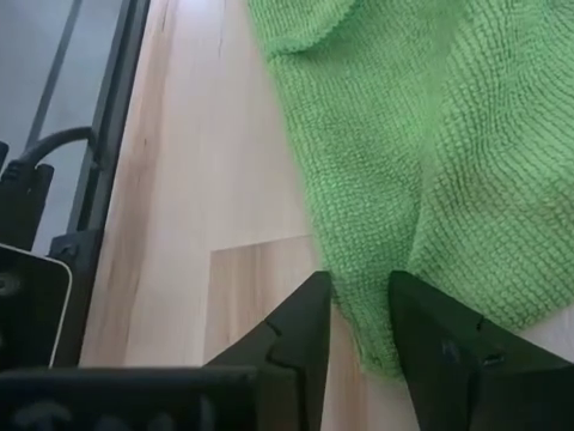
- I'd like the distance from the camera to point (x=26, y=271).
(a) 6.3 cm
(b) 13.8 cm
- b
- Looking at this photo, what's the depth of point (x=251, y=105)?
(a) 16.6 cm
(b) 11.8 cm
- a
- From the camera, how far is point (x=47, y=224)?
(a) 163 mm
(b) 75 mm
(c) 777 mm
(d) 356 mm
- a
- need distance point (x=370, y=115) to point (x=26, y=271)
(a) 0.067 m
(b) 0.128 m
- b
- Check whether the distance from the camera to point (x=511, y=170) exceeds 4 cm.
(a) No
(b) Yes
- b
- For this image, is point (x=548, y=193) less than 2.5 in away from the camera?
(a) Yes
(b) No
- b
